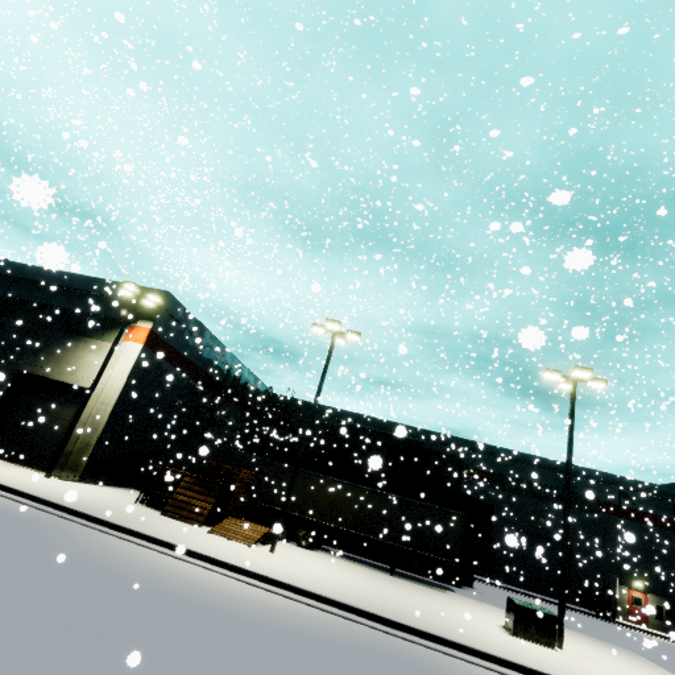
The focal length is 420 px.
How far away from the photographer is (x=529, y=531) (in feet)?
121

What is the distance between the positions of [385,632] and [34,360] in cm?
2379

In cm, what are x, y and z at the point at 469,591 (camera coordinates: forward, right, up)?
(2632, 812, -1551)

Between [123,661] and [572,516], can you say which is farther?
[572,516]

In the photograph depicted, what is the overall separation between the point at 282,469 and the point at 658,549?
3218 cm

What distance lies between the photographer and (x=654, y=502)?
36.2 m

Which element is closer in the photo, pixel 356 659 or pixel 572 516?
pixel 356 659

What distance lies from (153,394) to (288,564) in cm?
1480

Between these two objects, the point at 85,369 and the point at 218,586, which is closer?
the point at 218,586

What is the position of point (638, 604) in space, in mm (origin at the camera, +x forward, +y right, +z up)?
(33868, 23819, -21090)

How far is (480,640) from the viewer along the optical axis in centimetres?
1251

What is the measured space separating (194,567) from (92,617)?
5618 mm

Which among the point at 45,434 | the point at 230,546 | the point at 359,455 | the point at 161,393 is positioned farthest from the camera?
the point at 359,455

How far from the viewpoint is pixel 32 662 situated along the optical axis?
544 centimetres

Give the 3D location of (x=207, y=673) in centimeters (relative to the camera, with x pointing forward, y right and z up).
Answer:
(647, -191, -496)

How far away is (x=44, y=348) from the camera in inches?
979

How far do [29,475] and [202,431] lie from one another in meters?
13.9

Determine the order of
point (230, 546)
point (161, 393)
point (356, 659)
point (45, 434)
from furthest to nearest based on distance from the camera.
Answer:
1. point (161, 393)
2. point (45, 434)
3. point (230, 546)
4. point (356, 659)

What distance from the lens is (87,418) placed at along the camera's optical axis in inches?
894

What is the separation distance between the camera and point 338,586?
1436cm

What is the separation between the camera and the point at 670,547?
34888 mm

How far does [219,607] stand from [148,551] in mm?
4320

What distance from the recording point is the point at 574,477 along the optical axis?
124 ft
